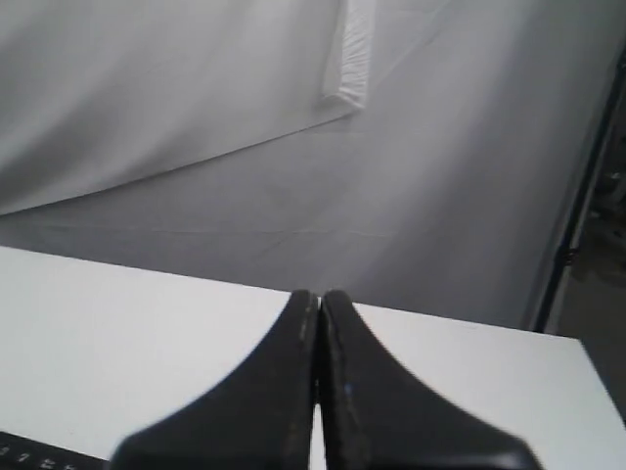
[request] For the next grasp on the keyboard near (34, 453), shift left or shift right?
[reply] left
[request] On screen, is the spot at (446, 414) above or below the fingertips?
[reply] below
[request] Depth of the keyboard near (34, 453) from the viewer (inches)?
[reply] around 16.3 inches
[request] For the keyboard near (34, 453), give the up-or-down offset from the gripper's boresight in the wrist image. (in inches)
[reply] down by 10.3 inches
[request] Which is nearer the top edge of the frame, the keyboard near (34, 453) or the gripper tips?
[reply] the gripper tips
